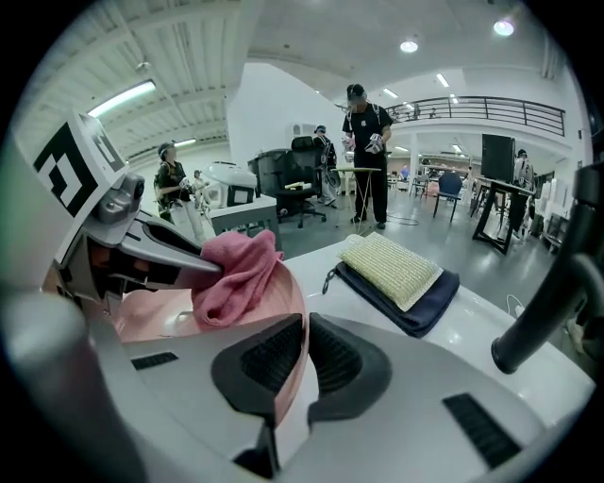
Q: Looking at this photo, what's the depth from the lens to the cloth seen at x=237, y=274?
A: 147 millimeters
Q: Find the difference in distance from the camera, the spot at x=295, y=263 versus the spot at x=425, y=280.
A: 100 millimeters
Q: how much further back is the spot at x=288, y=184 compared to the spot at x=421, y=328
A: 1840 millimeters
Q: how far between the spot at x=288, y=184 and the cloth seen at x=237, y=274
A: 2014 millimeters
